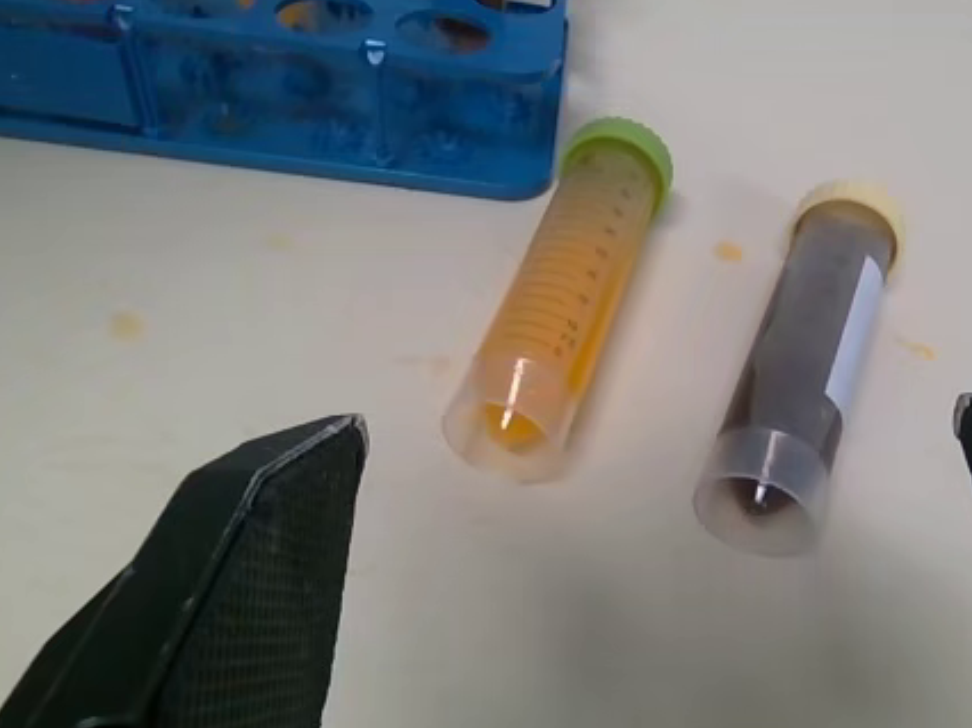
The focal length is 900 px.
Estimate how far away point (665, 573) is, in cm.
19.4
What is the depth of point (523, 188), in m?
0.276
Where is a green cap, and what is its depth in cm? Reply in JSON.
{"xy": [612, 128], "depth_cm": 25.5}
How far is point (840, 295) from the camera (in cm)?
23.1
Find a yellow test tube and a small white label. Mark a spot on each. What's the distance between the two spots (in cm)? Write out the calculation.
Yellow test tube: pixel (516, 402), depth ~ 20.2 cm
Small white label: pixel (840, 384), depth ~ 21.4 cm
Difference in the image plane ~ 7.6 cm
Depth difference = 21.4 - 20.2 = 1.2 cm
Distance = sqrt(difference in the image plane**2 + depth difference**2) = sqrt(7.6**2 + 1.2**2) = 7.7 cm
